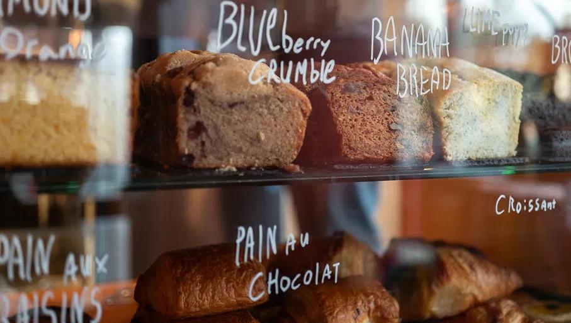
Between the golden brown pastry at pixel x=442, y=278 and the pain au chocolat at pixel x=200, y=283, the object deeper in the scene is the golden brown pastry.
Between pixel x=106, y=120 and pixel x=357, y=71, the object deeper in the scene is pixel x=357, y=71.
The depth of pixel x=356, y=142 is 72.4 centimetres.
In camera coordinates, pixel x=328, y=278 has a depth of 74.9 centimetres.
